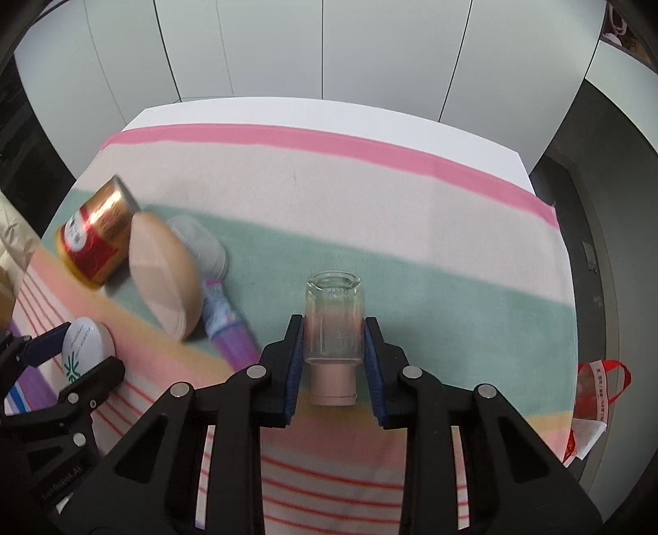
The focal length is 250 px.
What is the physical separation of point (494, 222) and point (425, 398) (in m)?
0.162

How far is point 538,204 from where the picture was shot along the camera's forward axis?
181mm

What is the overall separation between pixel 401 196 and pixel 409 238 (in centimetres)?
3.6

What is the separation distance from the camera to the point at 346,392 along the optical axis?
0.098 m

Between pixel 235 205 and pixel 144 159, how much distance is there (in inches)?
6.02

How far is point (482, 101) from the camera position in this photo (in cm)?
63.3

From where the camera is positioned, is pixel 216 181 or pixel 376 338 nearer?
pixel 376 338

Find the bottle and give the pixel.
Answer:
[334,325]

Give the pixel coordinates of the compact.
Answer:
[86, 350]

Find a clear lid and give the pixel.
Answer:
[204,243]

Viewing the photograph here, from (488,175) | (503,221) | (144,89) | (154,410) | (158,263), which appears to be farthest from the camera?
(144,89)

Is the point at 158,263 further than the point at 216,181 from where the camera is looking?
No

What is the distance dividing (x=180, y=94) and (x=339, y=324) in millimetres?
1592

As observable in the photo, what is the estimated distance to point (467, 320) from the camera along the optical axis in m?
0.131

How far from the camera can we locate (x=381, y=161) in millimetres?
192

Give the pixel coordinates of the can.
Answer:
[97,235]

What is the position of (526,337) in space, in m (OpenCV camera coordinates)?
(0.129, 0.051, 0.124)

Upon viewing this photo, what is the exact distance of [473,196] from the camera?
7.03 inches

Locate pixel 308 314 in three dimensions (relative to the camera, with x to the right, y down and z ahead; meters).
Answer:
(-0.010, 0.025, 0.113)

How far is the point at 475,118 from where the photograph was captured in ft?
2.296

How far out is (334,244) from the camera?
15.4cm

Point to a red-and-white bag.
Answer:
(596, 399)
